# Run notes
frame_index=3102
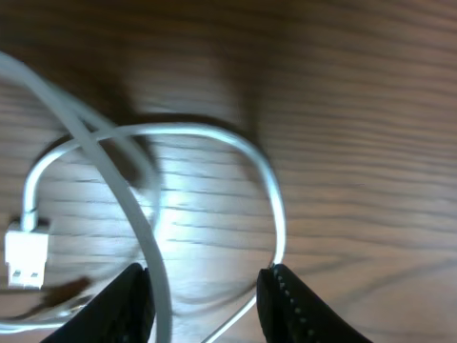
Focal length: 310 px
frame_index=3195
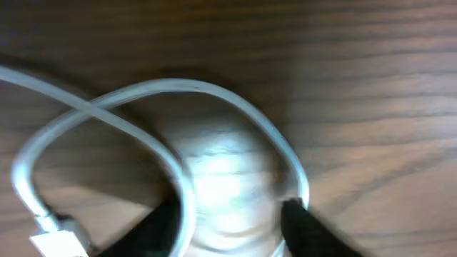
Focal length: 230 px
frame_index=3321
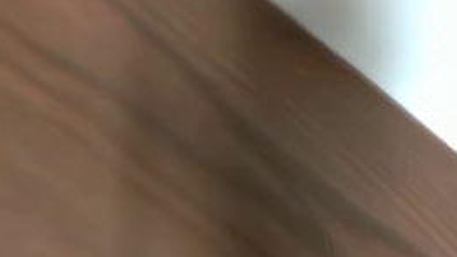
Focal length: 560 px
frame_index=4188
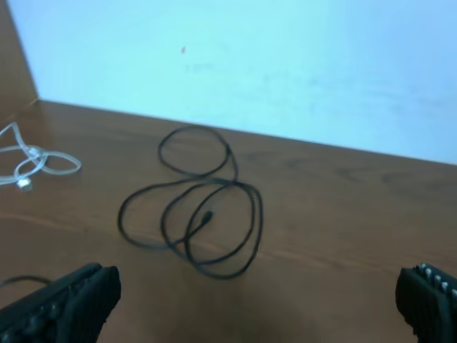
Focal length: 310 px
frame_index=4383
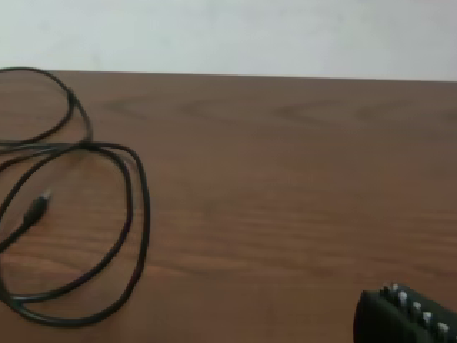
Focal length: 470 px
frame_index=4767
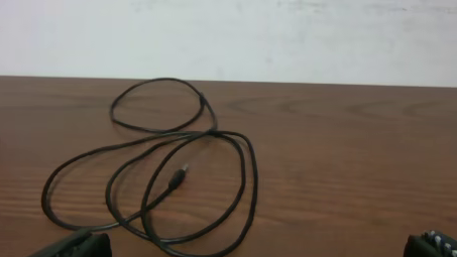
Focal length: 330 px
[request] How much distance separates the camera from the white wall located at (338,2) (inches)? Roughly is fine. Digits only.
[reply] 21
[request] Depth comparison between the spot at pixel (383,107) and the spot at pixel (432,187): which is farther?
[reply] spot at pixel (383,107)
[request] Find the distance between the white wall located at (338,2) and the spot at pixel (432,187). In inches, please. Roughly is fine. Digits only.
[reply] 13
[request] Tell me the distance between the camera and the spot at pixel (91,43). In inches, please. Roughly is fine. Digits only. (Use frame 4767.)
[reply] 24
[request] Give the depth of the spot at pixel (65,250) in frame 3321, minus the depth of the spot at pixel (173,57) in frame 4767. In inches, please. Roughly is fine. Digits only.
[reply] -12
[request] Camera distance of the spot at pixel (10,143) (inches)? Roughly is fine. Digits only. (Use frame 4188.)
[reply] 25
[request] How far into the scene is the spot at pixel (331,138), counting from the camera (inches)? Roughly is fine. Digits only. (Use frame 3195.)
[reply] 3
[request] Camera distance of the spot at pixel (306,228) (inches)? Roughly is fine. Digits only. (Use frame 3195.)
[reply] 3
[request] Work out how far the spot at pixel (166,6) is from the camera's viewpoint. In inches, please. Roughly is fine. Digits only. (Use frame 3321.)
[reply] 15
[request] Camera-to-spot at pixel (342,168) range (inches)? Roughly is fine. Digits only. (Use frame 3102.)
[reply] 5
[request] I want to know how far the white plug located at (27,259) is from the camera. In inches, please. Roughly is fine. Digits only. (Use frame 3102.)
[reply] 4
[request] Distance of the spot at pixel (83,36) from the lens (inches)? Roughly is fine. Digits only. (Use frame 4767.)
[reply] 24
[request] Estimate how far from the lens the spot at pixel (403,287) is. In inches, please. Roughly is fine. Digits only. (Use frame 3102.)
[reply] 7
